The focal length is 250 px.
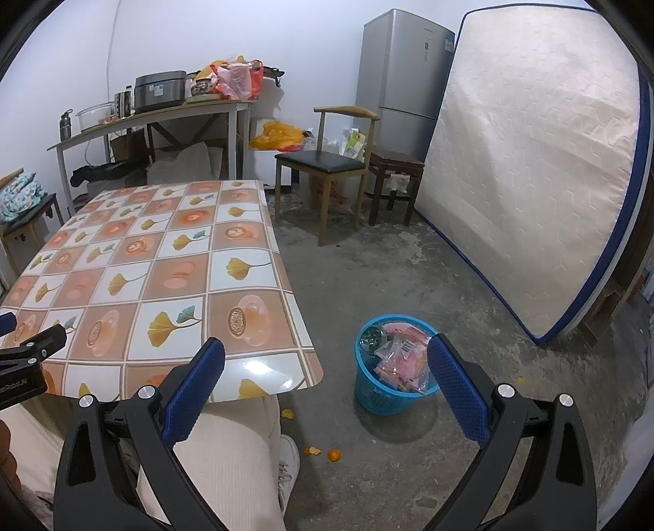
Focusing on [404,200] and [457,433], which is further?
[404,200]

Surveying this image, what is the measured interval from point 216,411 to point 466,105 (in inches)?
74.60

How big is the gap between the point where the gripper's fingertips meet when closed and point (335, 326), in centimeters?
79.1

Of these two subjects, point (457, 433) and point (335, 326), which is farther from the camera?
point (335, 326)

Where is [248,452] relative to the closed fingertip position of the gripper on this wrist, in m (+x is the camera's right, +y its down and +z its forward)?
(-0.081, 0.155, 0.076)

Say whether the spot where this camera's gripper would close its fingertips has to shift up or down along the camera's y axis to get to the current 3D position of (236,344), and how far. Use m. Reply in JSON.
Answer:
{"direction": "down", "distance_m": 0.042}

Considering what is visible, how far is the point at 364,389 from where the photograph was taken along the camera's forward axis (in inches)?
22.90

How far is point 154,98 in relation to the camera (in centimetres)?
75.2

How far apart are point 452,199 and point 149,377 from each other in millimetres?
1710

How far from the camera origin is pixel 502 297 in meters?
1.093

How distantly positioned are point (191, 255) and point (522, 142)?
4.840 feet

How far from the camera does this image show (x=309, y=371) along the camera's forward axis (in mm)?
239

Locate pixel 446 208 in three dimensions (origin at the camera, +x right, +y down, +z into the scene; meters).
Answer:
(0.812, -0.411, 1.507)

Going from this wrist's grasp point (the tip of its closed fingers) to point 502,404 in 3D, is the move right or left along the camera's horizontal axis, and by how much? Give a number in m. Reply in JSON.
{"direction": "right", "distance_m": 0.055}

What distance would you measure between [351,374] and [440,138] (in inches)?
66.02

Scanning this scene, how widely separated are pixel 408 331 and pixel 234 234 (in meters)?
0.445

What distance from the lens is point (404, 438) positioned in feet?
1.881

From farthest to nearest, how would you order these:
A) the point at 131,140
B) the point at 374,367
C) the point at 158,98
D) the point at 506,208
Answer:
1. the point at 131,140
2. the point at 506,208
3. the point at 158,98
4. the point at 374,367

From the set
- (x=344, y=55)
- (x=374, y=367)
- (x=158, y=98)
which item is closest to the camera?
(x=374, y=367)

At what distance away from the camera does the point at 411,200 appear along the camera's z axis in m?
1.525

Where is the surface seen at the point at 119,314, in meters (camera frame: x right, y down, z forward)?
(-0.266, 0.057, 0.244)

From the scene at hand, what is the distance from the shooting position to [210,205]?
0.515 metres

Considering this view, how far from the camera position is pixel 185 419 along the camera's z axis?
66mm

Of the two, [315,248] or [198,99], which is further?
[315,248]

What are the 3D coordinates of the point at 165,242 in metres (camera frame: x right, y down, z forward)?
(-0.284, -0.051, 0.385)

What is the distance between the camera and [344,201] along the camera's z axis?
1.637m

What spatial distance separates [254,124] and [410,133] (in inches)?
53.93
